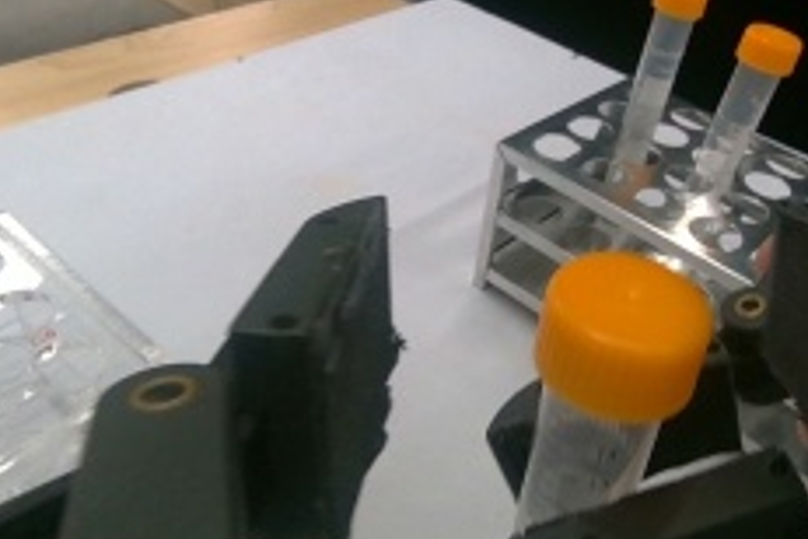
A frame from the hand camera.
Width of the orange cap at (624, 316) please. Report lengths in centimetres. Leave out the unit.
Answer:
2.1
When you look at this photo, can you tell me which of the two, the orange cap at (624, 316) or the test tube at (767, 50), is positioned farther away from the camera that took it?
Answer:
test tube
